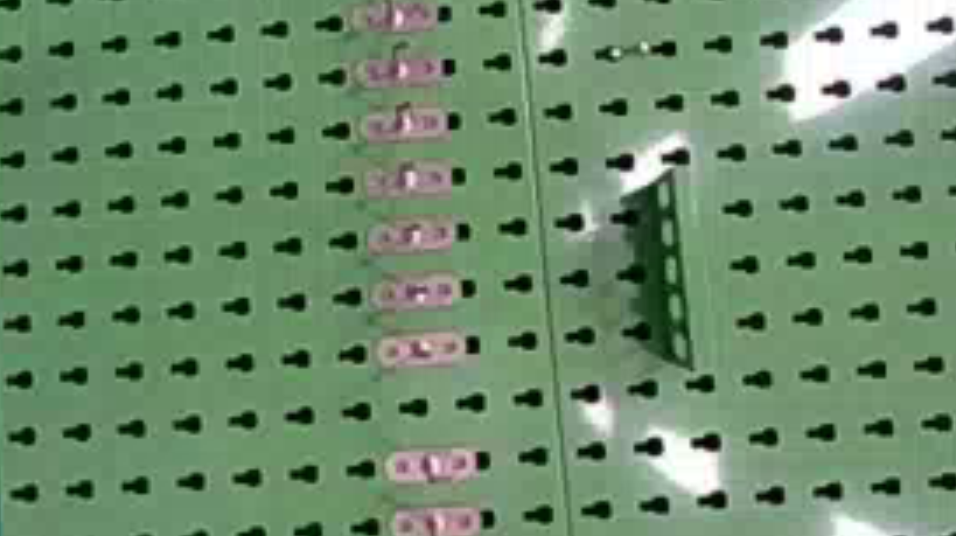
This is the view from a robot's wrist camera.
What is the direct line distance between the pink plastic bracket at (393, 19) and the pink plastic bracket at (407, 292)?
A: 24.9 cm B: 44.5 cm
A
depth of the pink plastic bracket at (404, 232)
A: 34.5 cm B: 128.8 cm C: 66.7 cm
C
